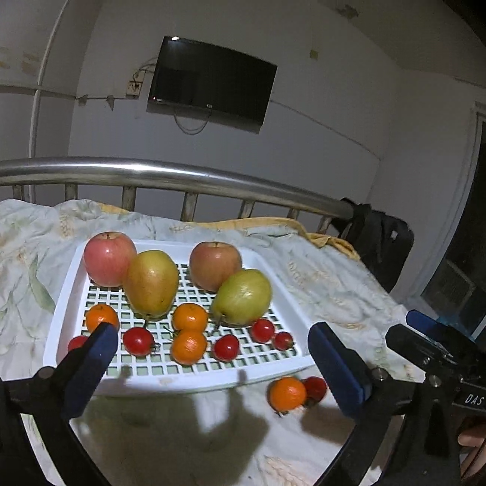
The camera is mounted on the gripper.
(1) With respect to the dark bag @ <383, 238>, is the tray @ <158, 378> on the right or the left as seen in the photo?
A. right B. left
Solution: B
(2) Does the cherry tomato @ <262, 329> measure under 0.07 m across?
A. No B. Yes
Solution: B
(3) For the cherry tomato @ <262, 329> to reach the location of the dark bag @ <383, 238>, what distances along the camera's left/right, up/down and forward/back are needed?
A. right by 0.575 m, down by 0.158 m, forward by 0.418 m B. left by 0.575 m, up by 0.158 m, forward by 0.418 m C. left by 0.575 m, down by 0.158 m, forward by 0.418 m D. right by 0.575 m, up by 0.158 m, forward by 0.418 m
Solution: D
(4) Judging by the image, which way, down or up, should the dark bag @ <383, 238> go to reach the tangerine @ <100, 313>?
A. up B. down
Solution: B
